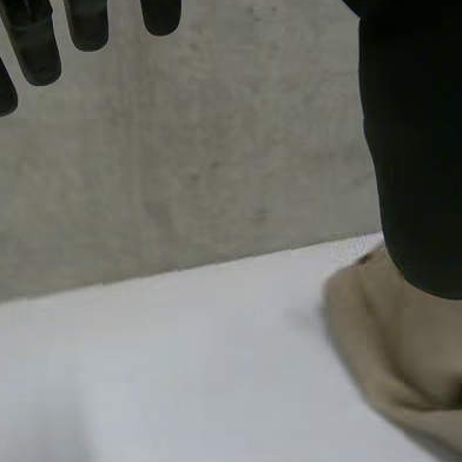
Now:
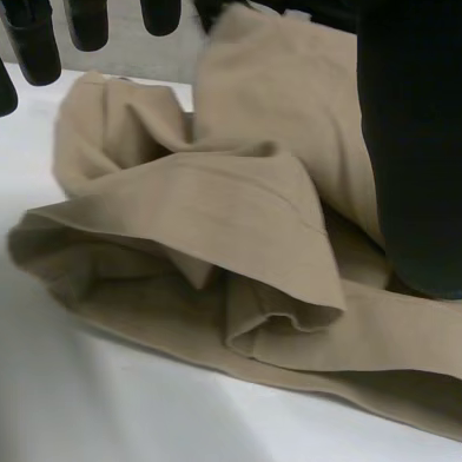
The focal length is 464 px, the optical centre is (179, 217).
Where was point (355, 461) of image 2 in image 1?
out of view
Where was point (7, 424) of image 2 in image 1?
out of view
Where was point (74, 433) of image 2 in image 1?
out of view
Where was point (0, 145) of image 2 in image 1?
[301, 376]
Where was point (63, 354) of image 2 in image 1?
out of view
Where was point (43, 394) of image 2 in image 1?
out of view
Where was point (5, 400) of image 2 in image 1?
out of view
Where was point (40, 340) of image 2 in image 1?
out of view
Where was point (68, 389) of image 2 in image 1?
out of view
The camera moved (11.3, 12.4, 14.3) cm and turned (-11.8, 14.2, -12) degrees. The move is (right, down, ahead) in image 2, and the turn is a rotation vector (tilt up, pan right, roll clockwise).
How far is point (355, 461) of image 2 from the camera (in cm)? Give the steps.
Match in image 1: out of view, so can't triangulate
Depth by eye ≈ 16.6 cm
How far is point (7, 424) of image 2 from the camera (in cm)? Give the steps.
Match in image 1: out of view, so can't triangulate
Depth by eye ≈ 14.9 cm
